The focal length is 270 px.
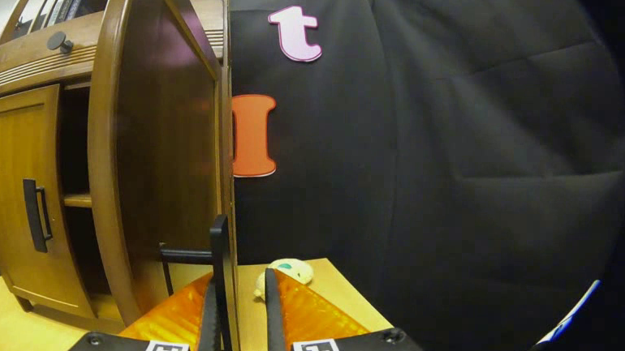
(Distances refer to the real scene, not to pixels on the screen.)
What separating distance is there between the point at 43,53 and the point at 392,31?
1.21 metres

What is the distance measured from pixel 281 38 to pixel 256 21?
0.13 meters

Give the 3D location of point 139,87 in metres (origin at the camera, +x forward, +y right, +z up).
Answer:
(0.117, -0.097, 0.058)

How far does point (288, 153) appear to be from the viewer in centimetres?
87.2

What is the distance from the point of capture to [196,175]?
0.767ft

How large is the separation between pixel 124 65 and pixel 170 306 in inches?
5.62

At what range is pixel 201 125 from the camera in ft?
0.82

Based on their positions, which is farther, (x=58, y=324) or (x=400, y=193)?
(x=400, y=193)

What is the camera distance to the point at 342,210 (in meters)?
0.94

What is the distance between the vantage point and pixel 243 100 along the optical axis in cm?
81.5

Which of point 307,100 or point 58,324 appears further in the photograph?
point 307,100

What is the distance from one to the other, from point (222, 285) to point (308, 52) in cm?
94.8

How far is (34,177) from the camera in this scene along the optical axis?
0.751ft

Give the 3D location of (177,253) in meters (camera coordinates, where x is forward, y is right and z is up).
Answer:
(0.145, -0.084, -0.060)

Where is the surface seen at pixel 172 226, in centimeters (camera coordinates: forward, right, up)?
(16.7, -10.0, -4.5)

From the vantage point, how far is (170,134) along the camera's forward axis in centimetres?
16.8

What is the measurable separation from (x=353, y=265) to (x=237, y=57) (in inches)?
38.79

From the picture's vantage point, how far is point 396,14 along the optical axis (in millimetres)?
908

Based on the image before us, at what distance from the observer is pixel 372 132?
3.116ft

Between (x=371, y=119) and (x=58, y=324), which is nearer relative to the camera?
(x=58, y=324)

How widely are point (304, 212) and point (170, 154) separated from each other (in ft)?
2.48
